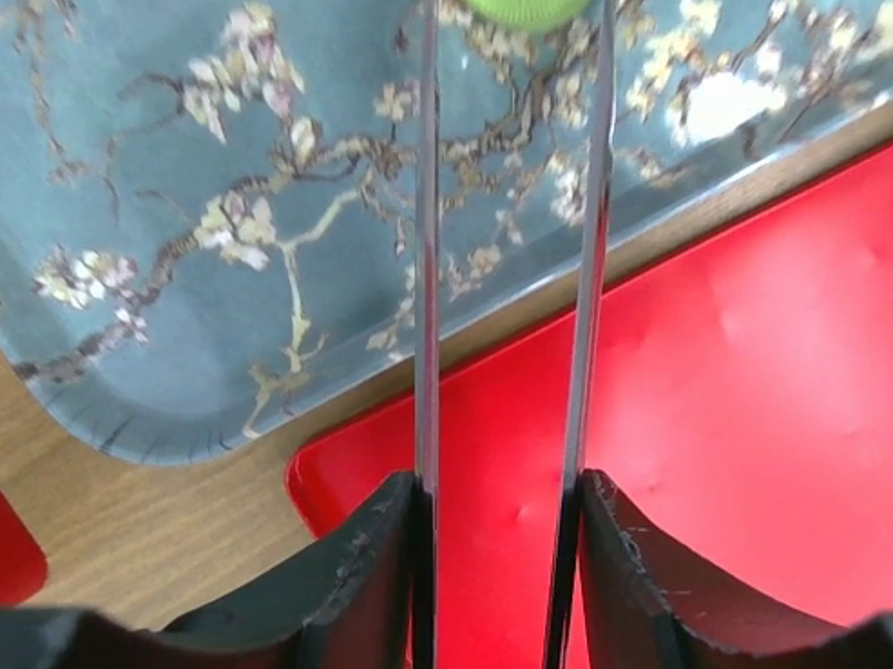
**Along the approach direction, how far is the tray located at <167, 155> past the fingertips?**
about 11.2 centimetres

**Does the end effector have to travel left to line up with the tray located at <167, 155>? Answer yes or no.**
yes

